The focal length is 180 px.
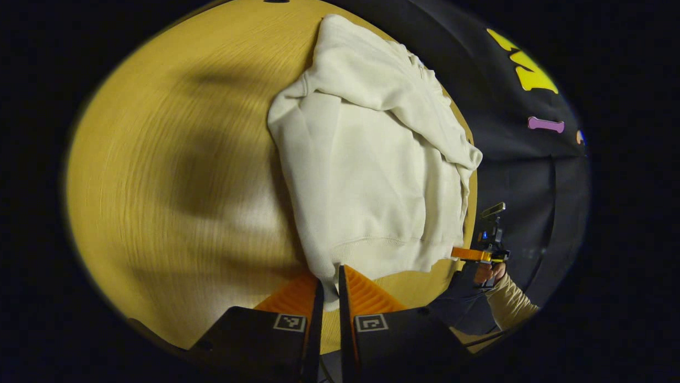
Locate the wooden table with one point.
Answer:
(177,176)

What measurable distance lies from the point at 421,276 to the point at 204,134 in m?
0.36

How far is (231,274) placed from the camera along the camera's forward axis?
0.09m

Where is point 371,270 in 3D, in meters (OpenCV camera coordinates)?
(0.031, 0.086, 0.153)

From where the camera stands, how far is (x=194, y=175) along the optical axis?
79mm

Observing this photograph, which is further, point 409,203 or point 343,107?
point 409,203

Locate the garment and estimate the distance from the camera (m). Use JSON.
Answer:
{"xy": [364, 176], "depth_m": 0.144}

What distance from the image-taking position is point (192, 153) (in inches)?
3.06

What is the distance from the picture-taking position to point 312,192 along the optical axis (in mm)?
107

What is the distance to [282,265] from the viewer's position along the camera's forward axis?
0.370 ft

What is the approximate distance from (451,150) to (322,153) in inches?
10.10

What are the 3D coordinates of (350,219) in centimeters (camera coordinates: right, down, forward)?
(0.9, 2.6, 13.8)

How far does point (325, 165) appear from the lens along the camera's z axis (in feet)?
0.38

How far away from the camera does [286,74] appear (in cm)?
11.4

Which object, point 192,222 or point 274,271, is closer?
point 192,222

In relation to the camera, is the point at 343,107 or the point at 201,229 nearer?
the point at 201,229

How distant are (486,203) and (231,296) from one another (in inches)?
57.09

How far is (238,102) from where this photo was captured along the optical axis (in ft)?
0.31

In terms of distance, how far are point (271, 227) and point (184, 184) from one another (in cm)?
6.7
